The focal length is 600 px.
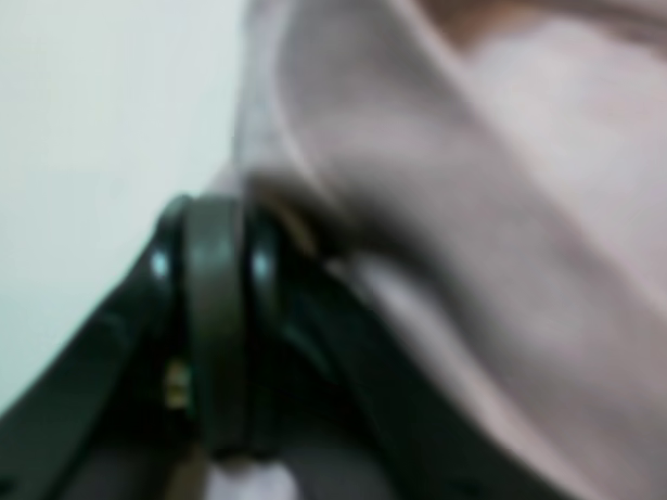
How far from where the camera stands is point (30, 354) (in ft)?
0.484

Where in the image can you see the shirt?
[582, 220]

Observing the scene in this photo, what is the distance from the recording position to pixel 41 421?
0.204 ft

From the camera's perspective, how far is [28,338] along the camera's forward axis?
14.8 cm

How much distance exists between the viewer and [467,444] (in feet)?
0.220
